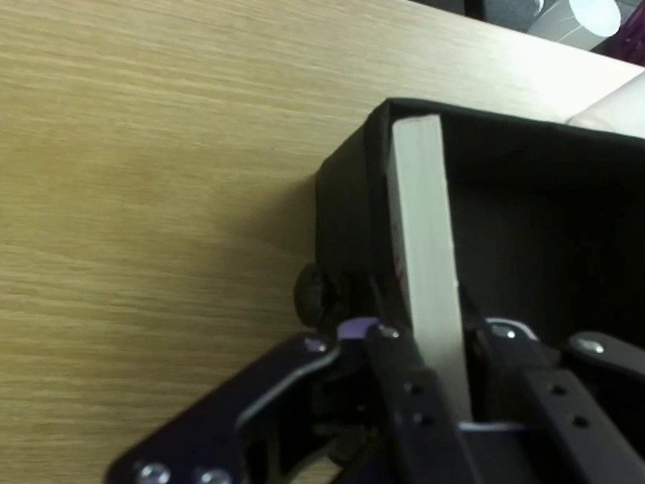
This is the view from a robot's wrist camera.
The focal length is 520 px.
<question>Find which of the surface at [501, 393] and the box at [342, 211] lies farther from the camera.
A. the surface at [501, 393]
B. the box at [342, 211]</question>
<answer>B.</answer>
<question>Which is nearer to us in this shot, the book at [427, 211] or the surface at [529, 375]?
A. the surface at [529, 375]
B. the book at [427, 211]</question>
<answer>A.</answer>
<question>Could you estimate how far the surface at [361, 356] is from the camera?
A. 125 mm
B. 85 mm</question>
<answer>A.</answer>
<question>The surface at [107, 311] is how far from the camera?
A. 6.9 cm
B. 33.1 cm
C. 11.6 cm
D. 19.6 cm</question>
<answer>D.</answer>
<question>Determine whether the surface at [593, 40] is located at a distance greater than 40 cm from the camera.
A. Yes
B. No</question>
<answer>A.</answer>
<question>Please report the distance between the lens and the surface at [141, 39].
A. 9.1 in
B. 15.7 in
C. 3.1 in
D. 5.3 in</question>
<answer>A.</answer>
